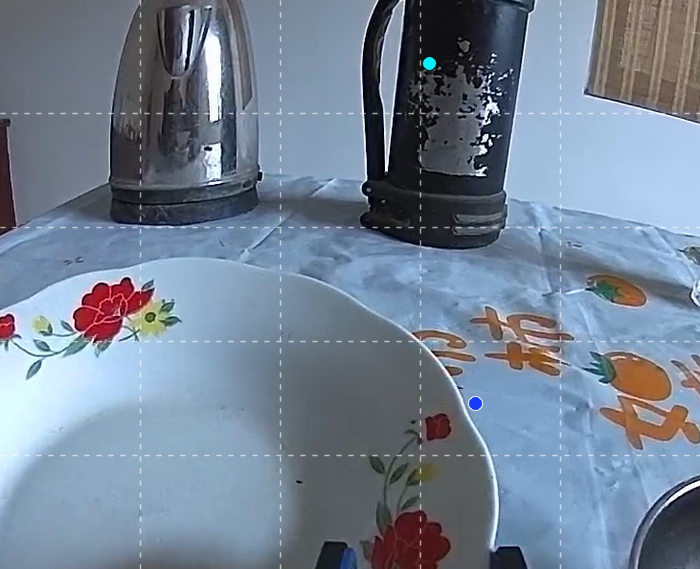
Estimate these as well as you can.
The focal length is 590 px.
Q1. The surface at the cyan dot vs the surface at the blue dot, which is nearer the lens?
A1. surface at the blue dot

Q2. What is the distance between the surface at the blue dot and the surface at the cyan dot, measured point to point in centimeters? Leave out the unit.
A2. 30.8

